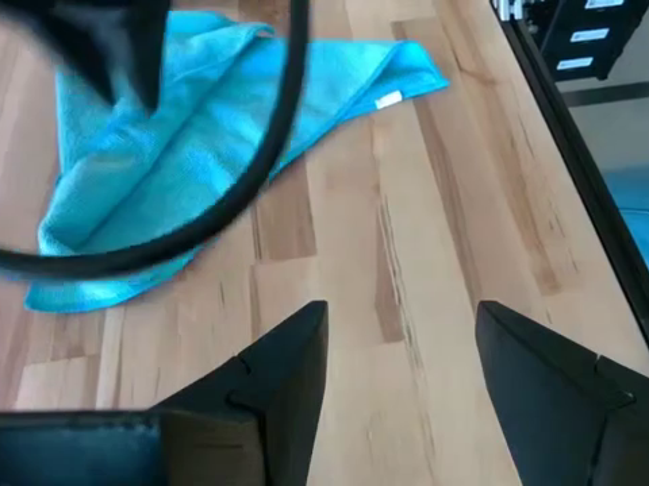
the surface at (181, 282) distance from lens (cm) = 28.2
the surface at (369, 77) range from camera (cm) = 33.4
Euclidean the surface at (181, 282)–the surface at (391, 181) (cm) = 15.2
